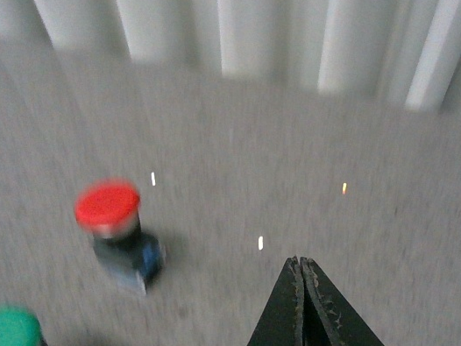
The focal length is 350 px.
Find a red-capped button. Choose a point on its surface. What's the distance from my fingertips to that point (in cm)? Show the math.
Where the fingertips would meet: at (286, 269), depth ~ 10.0 cm
Red-capped button: at (109, 203), depth ~ 22.7 cm
Forward = object depth - fingertip depth = 22.7 - 10.0 = 12.7 cm
Right of the fingertips ~ -10.5 cm
Down from the fingertips ~ -1.4 cm
Total distance = sqrt(forward**2 + right**2 + down**2) = sqrt(12.7**2 + (-10.5)**2 + (-1.4)**2) = 16.5 cm
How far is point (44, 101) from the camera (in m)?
0.477
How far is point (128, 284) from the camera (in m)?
0.255
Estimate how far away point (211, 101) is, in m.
0.470
